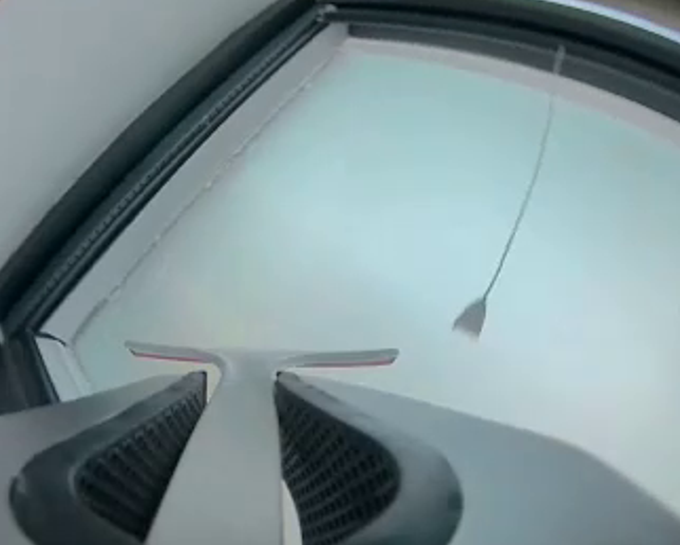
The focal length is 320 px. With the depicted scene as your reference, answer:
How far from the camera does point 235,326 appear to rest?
0.355 m

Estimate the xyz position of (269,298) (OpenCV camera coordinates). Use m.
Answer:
(-0.080, 0.032, 0.364)

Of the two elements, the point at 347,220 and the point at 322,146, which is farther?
the point at 322,146

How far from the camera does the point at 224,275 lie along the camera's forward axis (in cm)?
38.9

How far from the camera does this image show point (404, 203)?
0.385 metres

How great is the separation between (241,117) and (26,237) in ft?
1.225

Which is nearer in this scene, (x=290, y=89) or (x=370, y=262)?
(x=370, y=262)

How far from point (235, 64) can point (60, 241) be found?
0.384 meters

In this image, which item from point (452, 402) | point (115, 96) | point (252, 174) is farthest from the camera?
point (252, 174)

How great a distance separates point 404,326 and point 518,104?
352 millimetres

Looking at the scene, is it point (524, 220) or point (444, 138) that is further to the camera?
point (444, 138)

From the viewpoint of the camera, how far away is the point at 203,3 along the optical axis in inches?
13.53

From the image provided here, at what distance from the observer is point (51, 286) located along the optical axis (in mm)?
311

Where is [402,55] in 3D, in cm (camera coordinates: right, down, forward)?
(13.5, -38.3, 51.3)

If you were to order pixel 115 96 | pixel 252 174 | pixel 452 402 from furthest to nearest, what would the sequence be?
pixel 252 174, pixel 115 96, pixel 452 402

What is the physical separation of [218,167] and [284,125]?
0.473 ft

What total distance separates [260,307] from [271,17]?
0.470m

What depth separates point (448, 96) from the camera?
45.1cm

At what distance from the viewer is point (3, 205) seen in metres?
0.255

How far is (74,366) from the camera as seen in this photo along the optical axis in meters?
0.351

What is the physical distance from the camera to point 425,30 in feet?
1.365

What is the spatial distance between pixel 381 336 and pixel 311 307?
0.262ft

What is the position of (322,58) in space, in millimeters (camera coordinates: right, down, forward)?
(-13, -378, 494)
